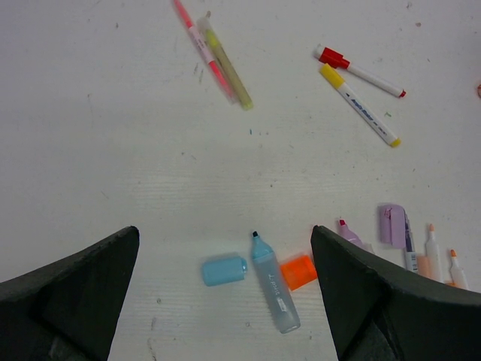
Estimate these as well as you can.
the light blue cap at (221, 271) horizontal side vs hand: left
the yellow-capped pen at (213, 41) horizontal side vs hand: left
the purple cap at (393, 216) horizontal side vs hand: right
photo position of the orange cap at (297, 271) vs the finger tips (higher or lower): lower
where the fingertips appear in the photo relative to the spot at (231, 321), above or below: above
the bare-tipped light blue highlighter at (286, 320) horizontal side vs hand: right
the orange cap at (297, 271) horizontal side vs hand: right
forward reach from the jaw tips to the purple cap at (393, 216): 0.092 m
